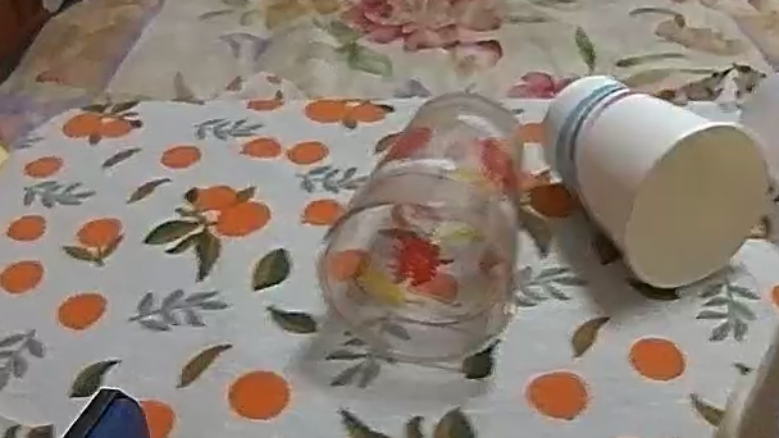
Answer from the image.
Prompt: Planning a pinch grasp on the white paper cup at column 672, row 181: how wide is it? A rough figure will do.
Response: 60 mm

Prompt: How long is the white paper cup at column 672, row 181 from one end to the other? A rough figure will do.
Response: 98 mm

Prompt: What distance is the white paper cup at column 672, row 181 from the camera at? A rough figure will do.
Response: 282 mm

